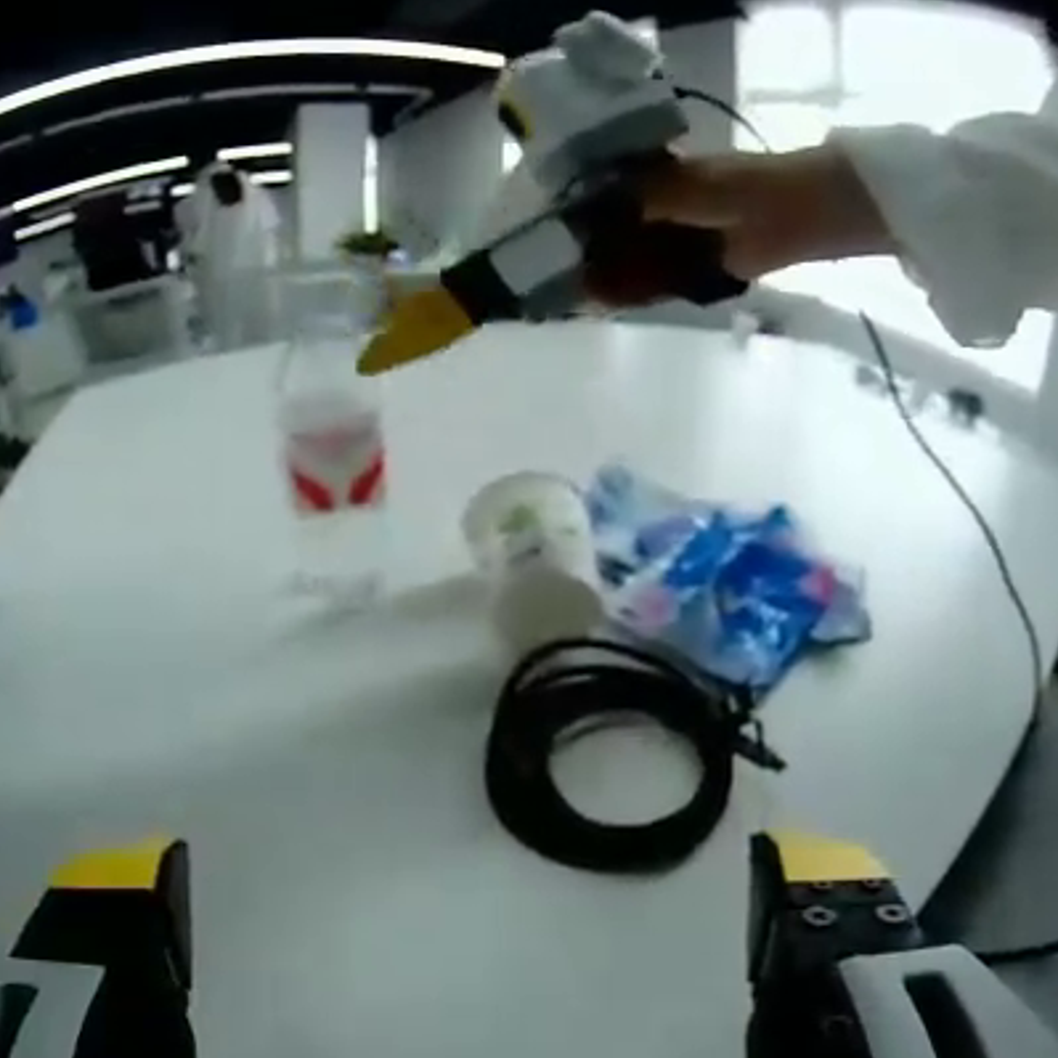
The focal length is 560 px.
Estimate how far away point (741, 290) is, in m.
0.21
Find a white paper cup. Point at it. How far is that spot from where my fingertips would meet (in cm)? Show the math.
Where the fingertips would meet: at (440, 822), depth: about 12.4 cm
White paper cup: at (523, 521), depth: about 27.6 cm
Forward = object depth - fingertip depth = 27.6 - 12.4 = 15.2 cm
Right of the fingertips: about 3.8 cm
Down from the fingertips: about -9.2 cm
Distance = sqrt(forward^2 + right^2 + down^2) = sqrt(15.2^2 + 3.8^2 + (-9.2)^2) = 18.2 cm
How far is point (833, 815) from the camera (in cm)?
19.6
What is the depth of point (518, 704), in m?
0.24
